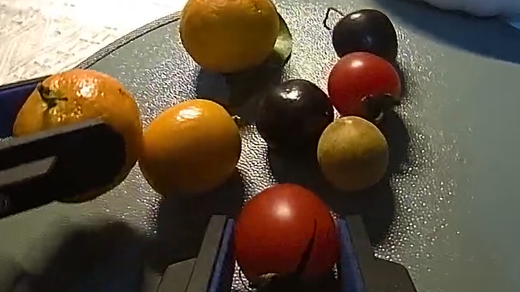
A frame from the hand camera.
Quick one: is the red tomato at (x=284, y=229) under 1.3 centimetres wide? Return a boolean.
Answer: False
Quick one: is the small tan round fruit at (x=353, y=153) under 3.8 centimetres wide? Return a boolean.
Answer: True
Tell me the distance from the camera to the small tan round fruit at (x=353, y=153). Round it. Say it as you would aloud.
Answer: Fourteen centimetres
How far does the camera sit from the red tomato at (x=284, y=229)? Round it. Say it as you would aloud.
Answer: Eleven centimetres
